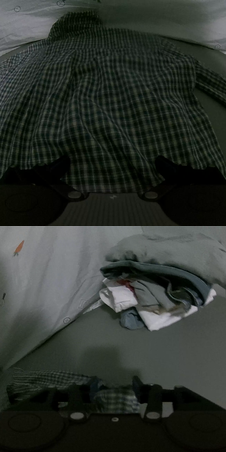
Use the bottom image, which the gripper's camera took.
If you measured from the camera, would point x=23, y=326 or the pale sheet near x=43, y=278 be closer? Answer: Looks like the pale sheet near x=43, y=278.
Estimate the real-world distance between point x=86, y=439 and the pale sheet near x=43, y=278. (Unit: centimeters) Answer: Somewhere around 48.8 cm.
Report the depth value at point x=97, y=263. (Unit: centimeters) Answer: About 46.7 cm from the camera.
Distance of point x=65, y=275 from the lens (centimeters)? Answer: About 42.0 cm.
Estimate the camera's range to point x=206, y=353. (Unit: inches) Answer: 8.2 in.
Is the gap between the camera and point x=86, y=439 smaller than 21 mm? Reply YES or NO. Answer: NO
